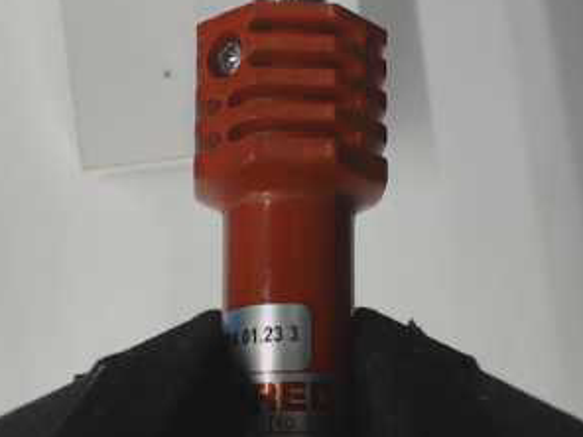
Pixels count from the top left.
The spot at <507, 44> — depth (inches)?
10.0 inches

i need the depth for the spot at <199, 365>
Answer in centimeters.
12.9 centimeters

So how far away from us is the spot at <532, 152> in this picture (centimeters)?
25.3 centimeters

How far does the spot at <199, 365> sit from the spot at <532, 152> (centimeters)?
13.9 centimeters

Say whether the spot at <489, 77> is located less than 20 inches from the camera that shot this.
yes

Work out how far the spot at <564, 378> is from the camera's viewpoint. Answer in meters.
0.251 meters

